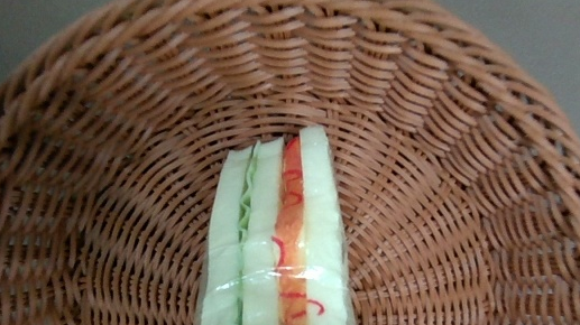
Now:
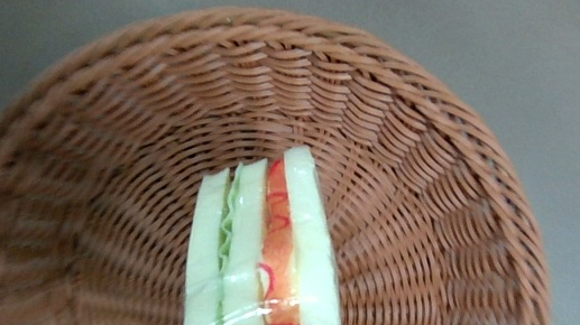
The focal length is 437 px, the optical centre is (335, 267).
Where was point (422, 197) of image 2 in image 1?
[471, 190]
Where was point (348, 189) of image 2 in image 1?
[388, 181]
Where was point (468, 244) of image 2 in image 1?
[524, 243]
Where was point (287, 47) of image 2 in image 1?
[329, 13]
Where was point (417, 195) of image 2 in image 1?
[465, 188]
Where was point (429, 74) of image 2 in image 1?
[493, 45]
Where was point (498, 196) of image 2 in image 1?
[569, 187]
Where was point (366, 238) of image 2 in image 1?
[408, 236]
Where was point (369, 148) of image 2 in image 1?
[412, 135]
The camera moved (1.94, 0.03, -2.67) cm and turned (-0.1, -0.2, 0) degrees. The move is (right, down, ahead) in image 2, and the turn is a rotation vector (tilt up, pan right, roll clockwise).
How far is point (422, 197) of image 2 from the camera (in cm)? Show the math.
In image 1: (471, 190)
Lens distortion: small
Without the rotation = (471, 190) rotated by (0.1, 0.2, 0) degrees = (473, 189)
Disparity in x = 473 - 422 = 51 px
Pixels from centre = 473 - 335 = 138 px
Depth = (focal length * move right - pixels from centre * move ahead) / disparity = (437 * 1.94 - 138 * (-2.67)) / 51 = (847.78 - (-368.46)) / 51 = 1216.24 / 51 = 23.8 cm
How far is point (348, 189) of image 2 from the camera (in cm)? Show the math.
In image 1: (388, 181)
Lens distortion: small
Without the rotation = (388, 181) rotated by (0.1, 0.2, 0) degrees = (390, 180)
Disparity in x = 390 - 348 = 42 px
Pixels from centre = 390 - 335 = 55 px
Depth = (focal length * move right - pixels from centre * move ahead) / disparity = (437 * 1.94 - 55 * (-2.67)) / 42 = (847.78 - (-146.85)) / 42 = 994.63 / 42 = 23.7 cm
